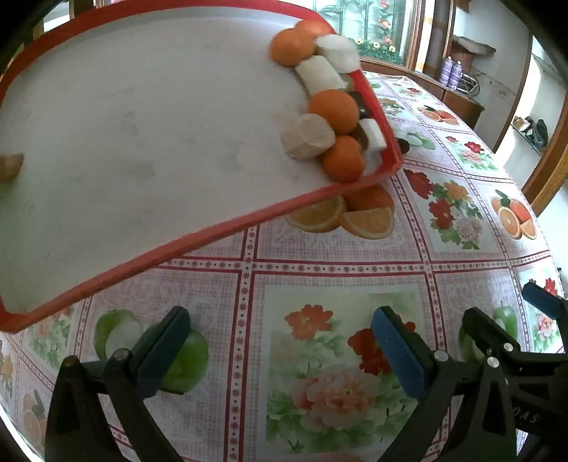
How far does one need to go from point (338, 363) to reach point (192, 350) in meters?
0.077

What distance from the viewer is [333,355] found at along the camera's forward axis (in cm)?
10.0

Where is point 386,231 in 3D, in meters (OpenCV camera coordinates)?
(0.075, -0.010, 0.143)

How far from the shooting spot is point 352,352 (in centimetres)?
10.1

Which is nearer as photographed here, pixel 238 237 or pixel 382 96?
pixel 238 237

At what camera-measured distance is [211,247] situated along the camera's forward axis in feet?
0.446

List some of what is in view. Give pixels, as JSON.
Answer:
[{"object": "white floor", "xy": [107, 107]}]

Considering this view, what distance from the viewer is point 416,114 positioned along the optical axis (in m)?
0.269

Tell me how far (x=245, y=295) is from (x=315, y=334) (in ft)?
0.144

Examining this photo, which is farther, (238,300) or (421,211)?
(421,211)

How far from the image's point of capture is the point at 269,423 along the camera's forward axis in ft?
0.264

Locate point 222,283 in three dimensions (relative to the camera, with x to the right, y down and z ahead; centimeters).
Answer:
(-3.4, 2.2, 12.2)

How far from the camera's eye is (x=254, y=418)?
81 millimetres

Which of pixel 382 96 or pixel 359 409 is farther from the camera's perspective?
pixel 382 96

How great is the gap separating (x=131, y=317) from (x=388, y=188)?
0.712 ft

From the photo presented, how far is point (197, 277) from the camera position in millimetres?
124

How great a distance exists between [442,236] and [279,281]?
0.135 metres

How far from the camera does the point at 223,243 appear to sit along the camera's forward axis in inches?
5.41
